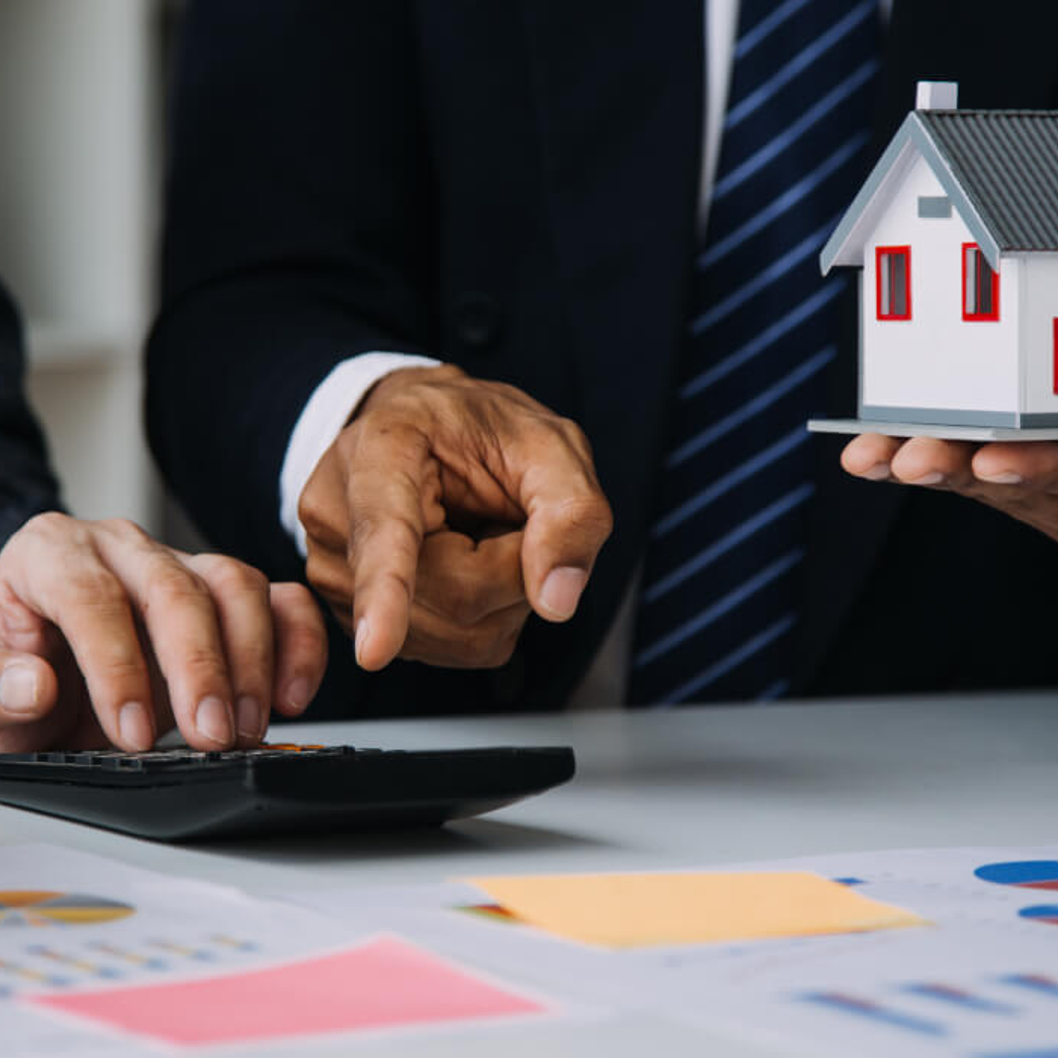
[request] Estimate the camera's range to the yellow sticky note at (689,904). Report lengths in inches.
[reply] ~28.4 inches
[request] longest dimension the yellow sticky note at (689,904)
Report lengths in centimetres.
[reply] ~11.3 centimetres
